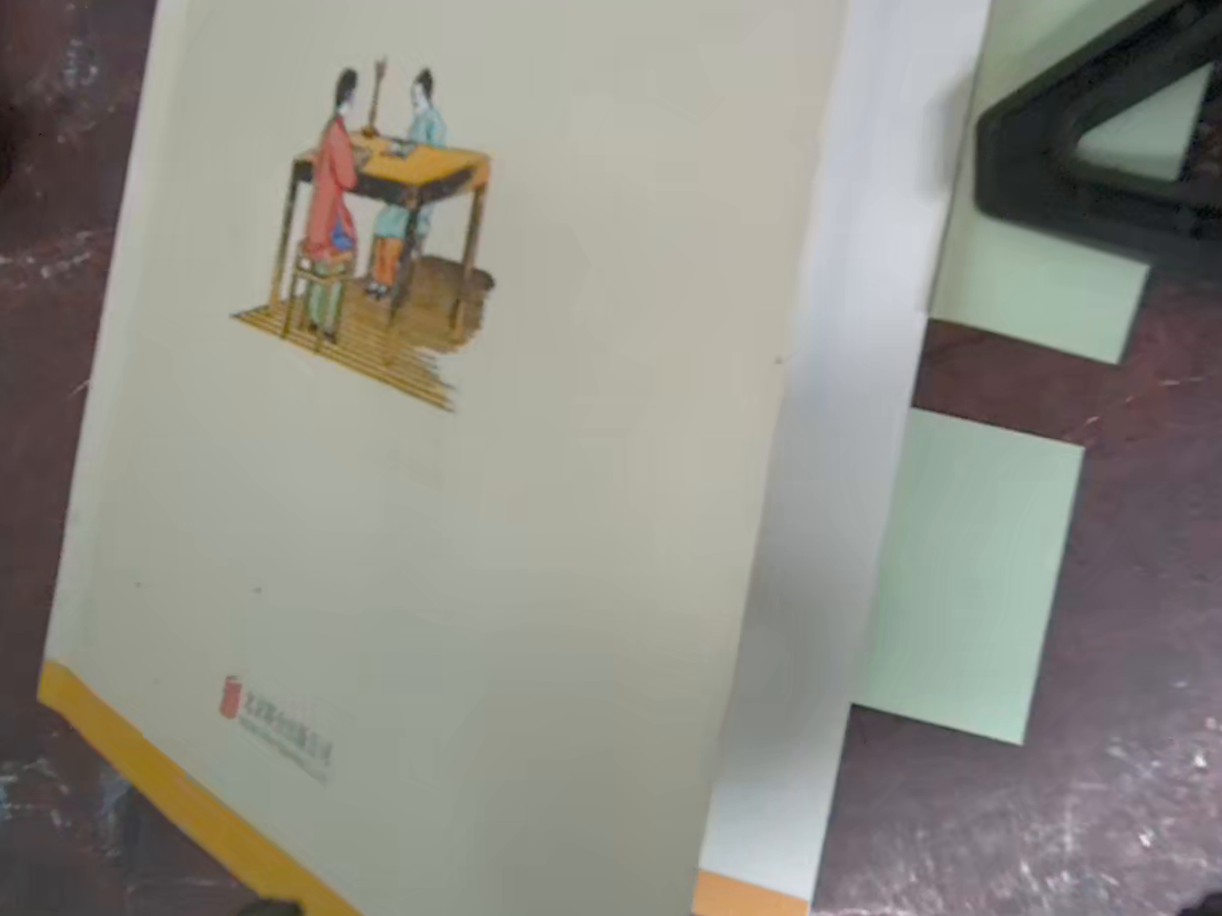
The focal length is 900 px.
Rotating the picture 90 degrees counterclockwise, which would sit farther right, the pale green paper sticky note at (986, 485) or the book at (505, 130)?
the pale green paper sticky note

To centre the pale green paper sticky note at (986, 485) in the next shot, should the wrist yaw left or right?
right

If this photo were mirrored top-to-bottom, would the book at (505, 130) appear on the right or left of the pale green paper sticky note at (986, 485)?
left

